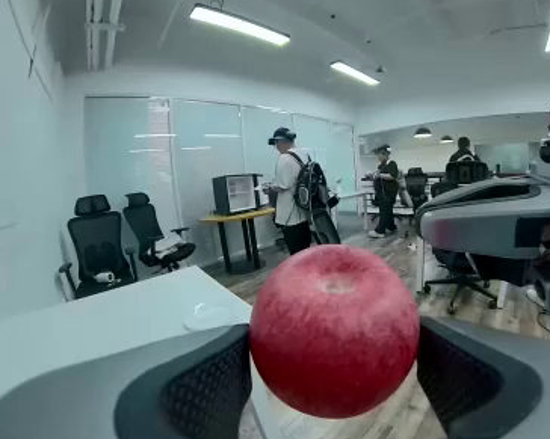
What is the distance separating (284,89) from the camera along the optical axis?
12.348 ft

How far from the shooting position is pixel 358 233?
3961 millimetres

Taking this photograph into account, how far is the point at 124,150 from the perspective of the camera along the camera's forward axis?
2.62 m

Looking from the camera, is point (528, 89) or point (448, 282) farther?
point (528, 89)

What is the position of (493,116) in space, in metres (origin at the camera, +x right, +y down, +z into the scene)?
(3.930, -1.973, 2.768)

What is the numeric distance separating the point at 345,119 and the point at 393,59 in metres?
1.69

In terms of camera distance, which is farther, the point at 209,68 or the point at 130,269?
the point at 209,68

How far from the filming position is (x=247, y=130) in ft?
11.53

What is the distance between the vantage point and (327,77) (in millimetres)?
4244

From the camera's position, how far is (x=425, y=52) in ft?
10.53

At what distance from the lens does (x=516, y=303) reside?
1154 millimetres

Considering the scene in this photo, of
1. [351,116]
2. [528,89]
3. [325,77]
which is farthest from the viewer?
[351,116]

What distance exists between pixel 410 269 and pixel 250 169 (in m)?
2.72

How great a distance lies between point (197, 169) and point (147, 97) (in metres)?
1.16

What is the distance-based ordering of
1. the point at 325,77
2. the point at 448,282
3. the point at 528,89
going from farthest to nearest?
the point at 325,77 → the point at 528,89 → the point at 448,282

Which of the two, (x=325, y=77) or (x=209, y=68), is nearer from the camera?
(x=209, y=68)

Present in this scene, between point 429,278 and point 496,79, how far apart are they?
4.03 metres

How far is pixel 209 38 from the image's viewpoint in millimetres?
2860

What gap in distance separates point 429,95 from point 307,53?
103.30 inches

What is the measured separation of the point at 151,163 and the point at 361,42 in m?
3.83

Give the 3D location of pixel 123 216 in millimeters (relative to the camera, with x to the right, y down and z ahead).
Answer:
(-1882, -32, 2692)

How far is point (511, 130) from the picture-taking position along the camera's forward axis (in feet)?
8.96

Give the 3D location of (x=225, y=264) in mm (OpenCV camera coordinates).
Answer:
(-653, 591, 3024)
